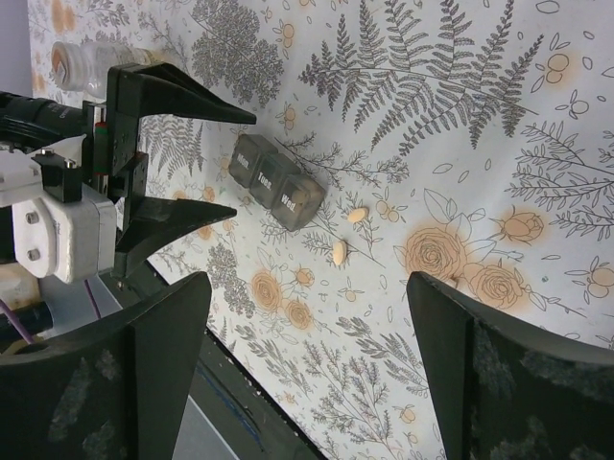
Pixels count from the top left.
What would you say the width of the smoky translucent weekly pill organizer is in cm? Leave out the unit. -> 4
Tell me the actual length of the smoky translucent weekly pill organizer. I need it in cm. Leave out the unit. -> 9
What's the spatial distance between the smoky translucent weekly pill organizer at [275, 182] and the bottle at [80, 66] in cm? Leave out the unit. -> 20
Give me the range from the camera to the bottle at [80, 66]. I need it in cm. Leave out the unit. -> 32
